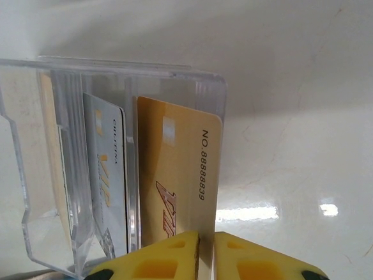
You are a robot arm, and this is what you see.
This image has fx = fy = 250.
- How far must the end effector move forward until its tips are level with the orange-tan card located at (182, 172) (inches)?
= 0.5
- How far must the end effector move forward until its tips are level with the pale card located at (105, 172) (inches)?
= 1.3
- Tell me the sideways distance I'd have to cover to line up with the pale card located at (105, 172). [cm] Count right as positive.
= -4.8
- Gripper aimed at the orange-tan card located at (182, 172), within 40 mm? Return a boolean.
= True
